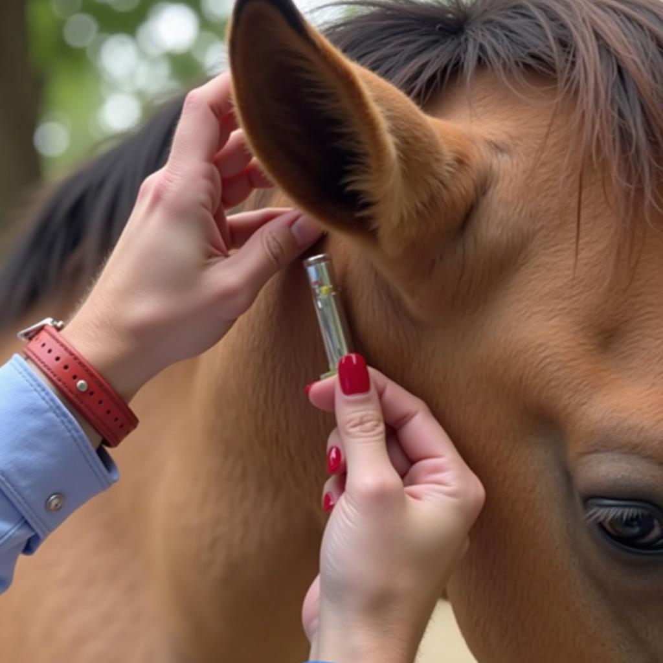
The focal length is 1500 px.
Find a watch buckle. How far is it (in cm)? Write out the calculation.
Location: (39, 327)
Endpoints: (17, 336), (61, 320)
Span in pixels = √((61 − 17)² + (336 − 320)²) = 47 px
Physical span ≈ 2.1 cm
Depth = focal length × physical span ÷ span in pixels = 1500 × 2.1 ÷ 47 = 67.0 cm
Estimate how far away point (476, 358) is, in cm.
60.9
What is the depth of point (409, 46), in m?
0.680
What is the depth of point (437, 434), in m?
0.613
